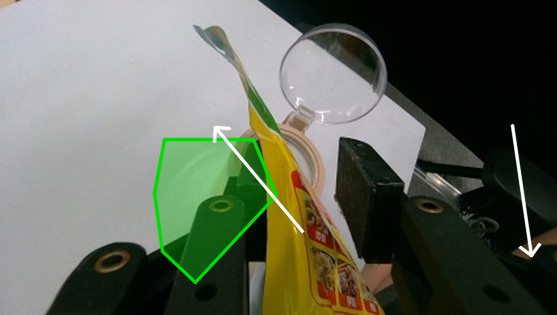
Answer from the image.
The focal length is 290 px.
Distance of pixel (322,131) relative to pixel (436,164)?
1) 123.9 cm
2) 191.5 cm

1)

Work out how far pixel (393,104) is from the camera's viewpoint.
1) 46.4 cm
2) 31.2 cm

1)

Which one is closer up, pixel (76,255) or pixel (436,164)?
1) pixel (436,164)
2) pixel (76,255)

2)

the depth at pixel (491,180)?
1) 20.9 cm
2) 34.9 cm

2)

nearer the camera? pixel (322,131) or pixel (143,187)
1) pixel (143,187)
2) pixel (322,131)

1)

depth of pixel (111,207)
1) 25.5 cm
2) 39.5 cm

1)

